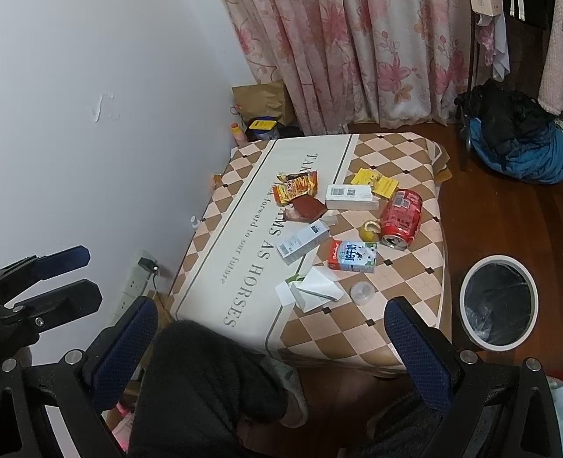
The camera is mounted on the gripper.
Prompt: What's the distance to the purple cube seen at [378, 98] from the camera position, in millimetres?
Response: There isn't a purple cube in this view.

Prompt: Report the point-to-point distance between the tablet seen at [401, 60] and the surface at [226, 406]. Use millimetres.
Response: No tablet in view, so I can't say.

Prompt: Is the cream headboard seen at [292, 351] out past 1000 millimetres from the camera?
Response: I can't spot any cream headboard.

Prompt: Quick one: the surface at [331, 154] or the long white box seen at [302, 242], which is farther out from the camera?
Response: The surface at [331, 154].

Prompt: What's the depth to the surface at [417, 49], in millimetres?
Response: About 881 millimetres.

Prompt: Can you see the red soda can?
Response: Yes.

